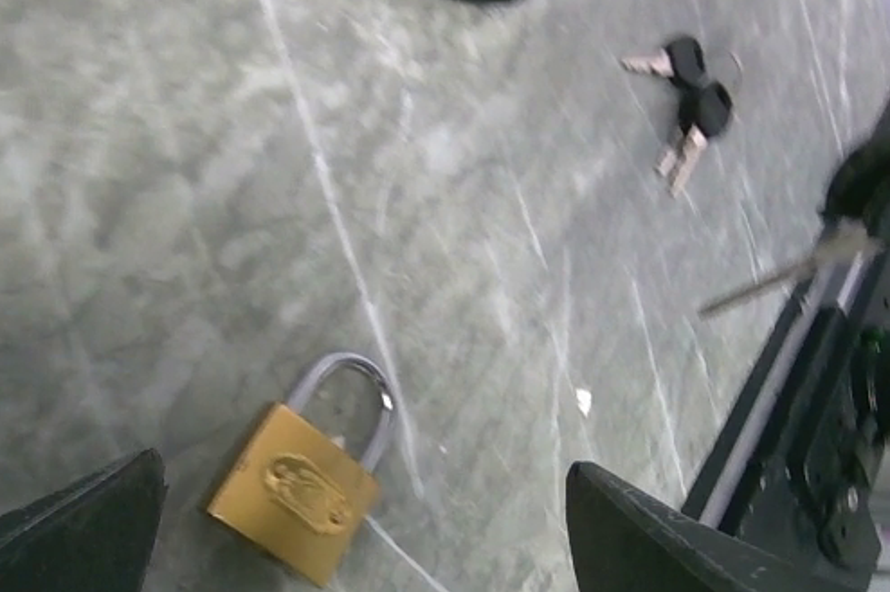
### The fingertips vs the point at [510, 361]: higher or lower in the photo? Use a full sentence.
In the photo, the fingertips appear lower than the point at [510, 361].

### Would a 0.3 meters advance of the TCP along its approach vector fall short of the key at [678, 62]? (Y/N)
N

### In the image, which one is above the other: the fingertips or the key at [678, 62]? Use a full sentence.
The key at [678, 62] appears above the fingertips in the image.

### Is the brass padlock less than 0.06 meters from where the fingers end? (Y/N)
Y

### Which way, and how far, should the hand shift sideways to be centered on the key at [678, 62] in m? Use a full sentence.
The horizontal offset in the image from the tool tip to the key at [678, 62] is 0.125 meters right.

